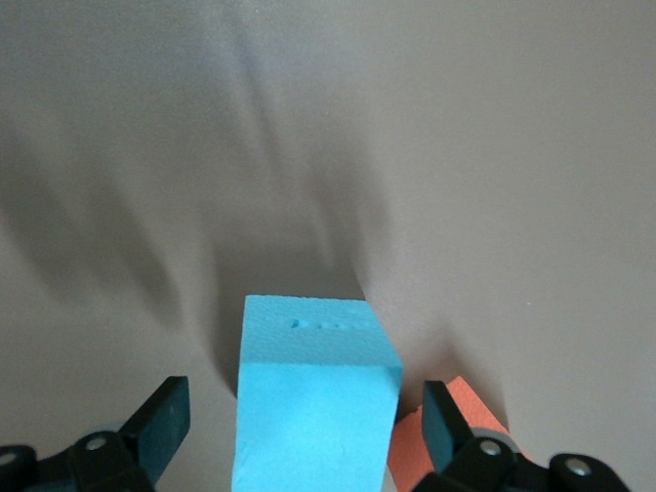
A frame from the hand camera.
As the crow flies, the loose light blue block seen at [315, 395] to the loose orange block seen at [409, 451] is 9.5 centimeters.
Along the viewing axis, the loose orange block seen at [409, 451] lies beyond the loose light blue block seen at [315, 395] by 6.4 centimeters.
Pixel [36, 281] has a depth from the camera of 16.9 centimeters.
Between pixel [412, 418] and pixel [28, 152], the one closer to the camera is pixel [28, 152].
Pixel [149, 336] is at a depth of 18.4 centimeters.
